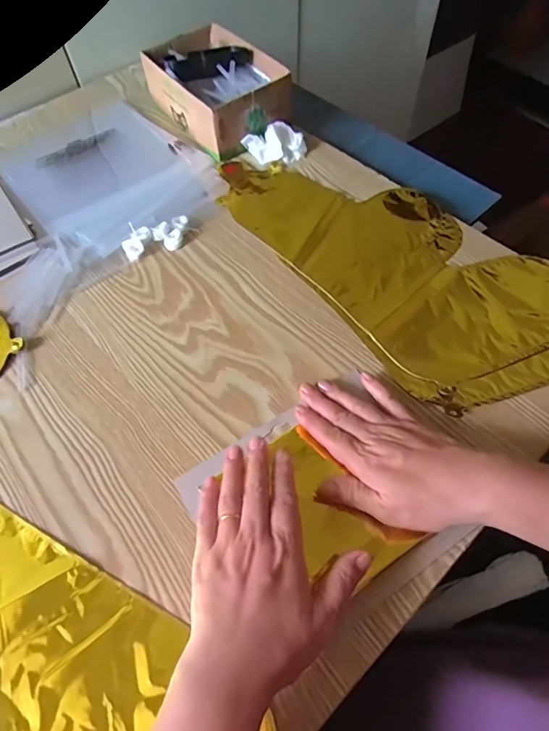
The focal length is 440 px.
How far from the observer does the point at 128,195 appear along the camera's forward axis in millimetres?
561

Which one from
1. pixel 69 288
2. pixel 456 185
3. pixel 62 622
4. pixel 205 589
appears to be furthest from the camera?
pixel 456 185

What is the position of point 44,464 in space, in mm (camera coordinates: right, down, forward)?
(-201, 86, 384)

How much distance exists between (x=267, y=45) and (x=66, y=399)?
0.924m

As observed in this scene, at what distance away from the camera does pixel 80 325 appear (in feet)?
1.507

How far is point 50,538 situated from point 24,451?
0.084 meters

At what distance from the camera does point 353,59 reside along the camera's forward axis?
149.0cm

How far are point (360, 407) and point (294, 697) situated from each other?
21.2 cm

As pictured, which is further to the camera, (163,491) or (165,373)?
(165,373)

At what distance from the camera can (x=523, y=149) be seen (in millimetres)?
1668

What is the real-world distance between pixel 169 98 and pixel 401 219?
355 millimetres

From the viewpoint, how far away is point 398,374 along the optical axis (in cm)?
41.3

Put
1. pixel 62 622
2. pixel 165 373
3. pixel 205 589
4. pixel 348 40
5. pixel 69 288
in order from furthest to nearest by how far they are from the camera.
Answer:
pixel 348 40
pixel 69 288
pixel 165 373
pixel 62 622
pixel 205 589

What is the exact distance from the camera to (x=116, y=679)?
0.989ft

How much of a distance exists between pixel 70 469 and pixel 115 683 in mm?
165

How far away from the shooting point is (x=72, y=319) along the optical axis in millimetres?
463

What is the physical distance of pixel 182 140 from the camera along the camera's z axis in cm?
61.3

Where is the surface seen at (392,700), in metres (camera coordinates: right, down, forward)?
(0.091, 0.257, 0.337)

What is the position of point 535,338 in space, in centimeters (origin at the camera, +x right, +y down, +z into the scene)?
(25.2, -2.6, 42.5)

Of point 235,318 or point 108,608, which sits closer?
point 108,608

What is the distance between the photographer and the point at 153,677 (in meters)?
0.302

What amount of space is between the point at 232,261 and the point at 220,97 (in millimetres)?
264
